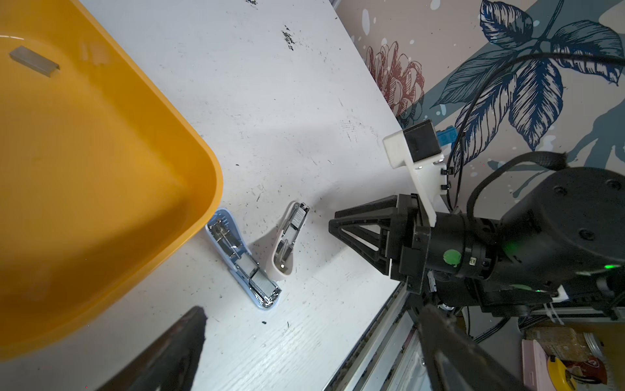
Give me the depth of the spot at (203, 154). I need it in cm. The spot at (203, 154) sits about 18.9 cm away.
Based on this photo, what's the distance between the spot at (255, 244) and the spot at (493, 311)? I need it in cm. It comes to 35.1 cm.
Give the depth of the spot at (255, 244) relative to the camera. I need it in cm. Depth: 24.9 cm.
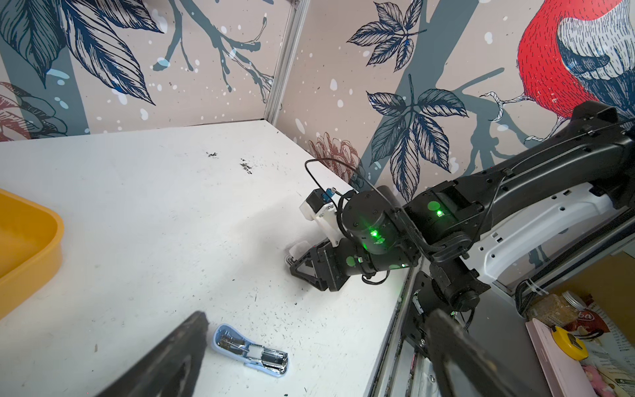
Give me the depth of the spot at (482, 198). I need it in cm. The spot at (482, 198) sits about 27.6 cm away.
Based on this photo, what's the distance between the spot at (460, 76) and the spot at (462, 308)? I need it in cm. It comes to 50.7 cm.
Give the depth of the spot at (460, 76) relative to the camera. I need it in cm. Depth: 56.4 cm.
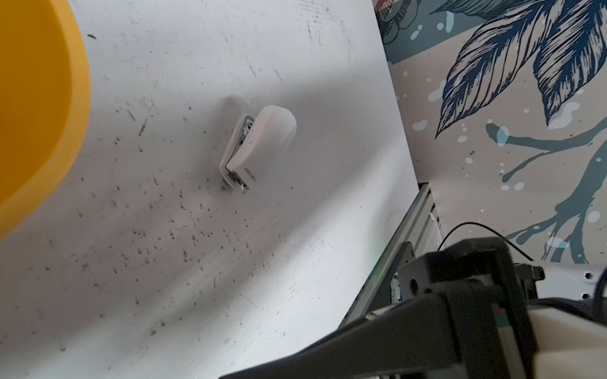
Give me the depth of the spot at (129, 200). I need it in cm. The spot at (129, 200) sits about 17.7 cm away.
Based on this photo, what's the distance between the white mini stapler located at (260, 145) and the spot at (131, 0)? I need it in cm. It comes to 10.5 cm.
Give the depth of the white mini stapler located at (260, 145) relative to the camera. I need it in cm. Depth: 22.9 cm.
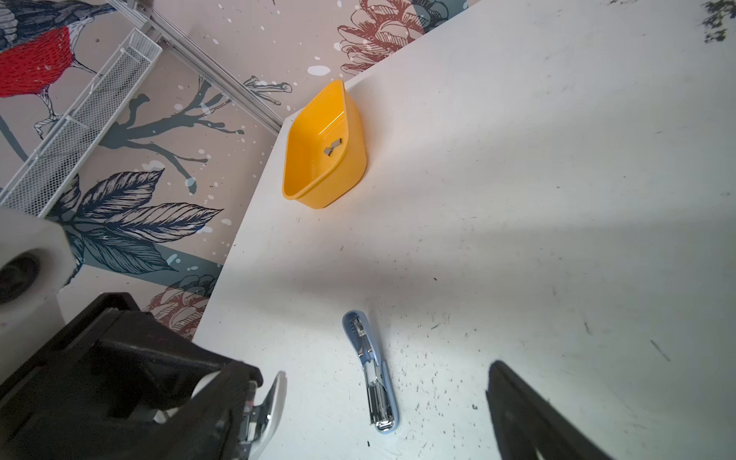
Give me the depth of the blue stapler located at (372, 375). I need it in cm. The blue stapler located at (372, 375) sits about 27.1 cm away.
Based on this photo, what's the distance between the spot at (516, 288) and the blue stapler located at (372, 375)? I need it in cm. It comes to 16.3 cm.
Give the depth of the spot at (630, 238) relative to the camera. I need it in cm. Depth: 19.8 cm.
